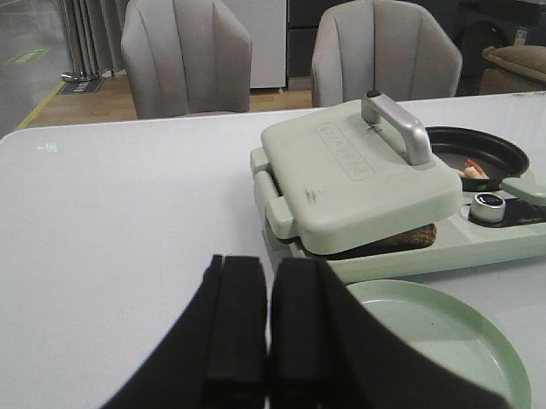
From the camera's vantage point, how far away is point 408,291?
0.436 metres

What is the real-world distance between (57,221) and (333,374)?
58.7cm

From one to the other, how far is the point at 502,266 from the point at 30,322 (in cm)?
50.8

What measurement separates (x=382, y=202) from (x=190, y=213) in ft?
0.957

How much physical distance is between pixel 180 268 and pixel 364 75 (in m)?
1.113

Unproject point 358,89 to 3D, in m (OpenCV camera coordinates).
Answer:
(0.285, -0.385, 1.410)

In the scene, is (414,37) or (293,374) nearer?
(293,374)

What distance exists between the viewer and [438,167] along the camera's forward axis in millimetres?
424

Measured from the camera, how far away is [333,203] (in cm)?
41.9

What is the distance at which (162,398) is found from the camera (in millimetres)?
64

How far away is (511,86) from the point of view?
1.678 m

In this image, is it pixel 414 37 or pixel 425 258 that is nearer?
pixel 425 258

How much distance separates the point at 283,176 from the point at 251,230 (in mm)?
108

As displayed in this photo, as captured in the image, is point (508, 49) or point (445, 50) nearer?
point (445, 50)

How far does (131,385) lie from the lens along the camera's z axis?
0.067m

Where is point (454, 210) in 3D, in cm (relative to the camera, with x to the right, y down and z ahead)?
(17.3, 0.5, 41.1)

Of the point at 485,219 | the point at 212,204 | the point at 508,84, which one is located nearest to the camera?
the point at 485,219

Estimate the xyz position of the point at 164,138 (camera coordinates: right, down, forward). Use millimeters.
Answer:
(-207, -125, 810)

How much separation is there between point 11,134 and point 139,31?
0.841m

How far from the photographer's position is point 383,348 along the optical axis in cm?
7.4

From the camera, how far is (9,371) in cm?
38.7

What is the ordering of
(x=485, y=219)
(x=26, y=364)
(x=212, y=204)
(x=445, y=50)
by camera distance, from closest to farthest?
(x=26, y=364)
(x=485, y=219)
(x=212, y=204)
(x=445, y=50)

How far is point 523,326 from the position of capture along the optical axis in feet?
1.381
